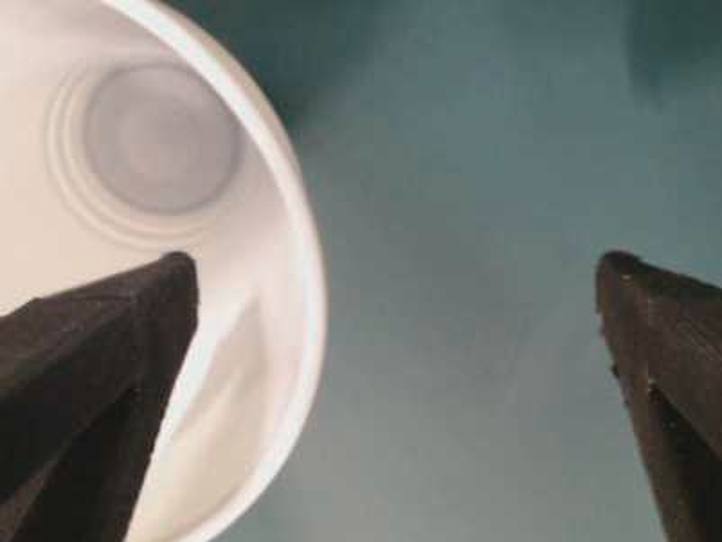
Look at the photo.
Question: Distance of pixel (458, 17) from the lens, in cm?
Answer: roughly 19.5 centimeters

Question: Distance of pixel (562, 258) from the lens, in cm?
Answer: roughly 20.7 centimeters

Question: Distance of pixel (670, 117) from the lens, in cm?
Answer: roughly 19.8 centimeters

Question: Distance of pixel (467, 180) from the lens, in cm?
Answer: roughly 20.4 centimeters

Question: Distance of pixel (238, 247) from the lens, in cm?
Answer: roughly 20.3 centimeters

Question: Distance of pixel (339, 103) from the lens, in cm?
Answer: roughly 20.2 centimeters

